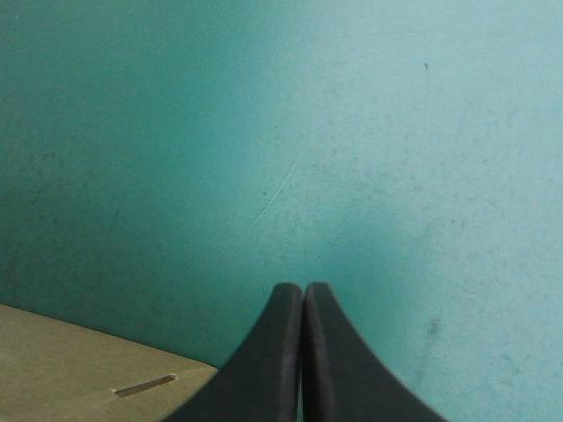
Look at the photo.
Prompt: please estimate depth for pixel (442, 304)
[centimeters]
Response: 27.4 cm

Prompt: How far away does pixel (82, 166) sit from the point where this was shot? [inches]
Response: 12.1 in

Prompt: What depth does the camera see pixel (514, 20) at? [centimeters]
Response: 27.0 cm

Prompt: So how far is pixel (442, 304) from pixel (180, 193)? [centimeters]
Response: 16.1 cm

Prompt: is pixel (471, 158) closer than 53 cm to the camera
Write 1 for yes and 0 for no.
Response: 1

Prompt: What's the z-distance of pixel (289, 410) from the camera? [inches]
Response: 2.9 in

